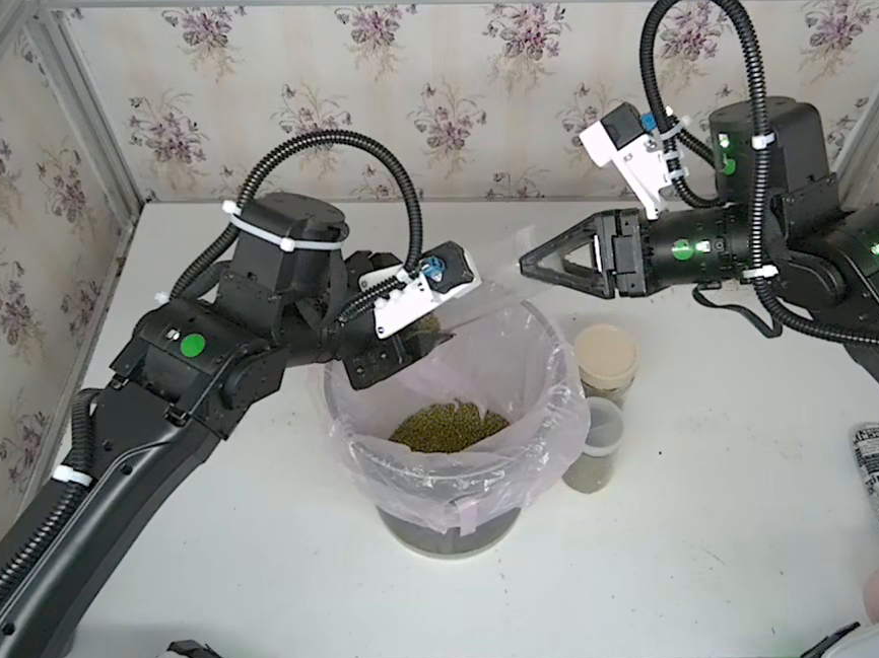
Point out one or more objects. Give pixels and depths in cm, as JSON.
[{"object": "open clear jar", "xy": [592, 472], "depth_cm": 91.2}, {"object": "jar with beige lid", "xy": [608, 366], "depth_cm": 85.6}, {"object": "mesh bin with plastic bag", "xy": [451, 451], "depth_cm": 65.9}, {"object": "mung beans in bin", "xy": [444, 428], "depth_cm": 93.3}]
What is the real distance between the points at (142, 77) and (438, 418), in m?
0.662
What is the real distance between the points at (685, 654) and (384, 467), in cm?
41.9
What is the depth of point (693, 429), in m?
0.973
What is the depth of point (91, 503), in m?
0.411
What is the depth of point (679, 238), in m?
0.542
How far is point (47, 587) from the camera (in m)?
0.394
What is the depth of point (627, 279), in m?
0.538
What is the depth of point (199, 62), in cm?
107.3
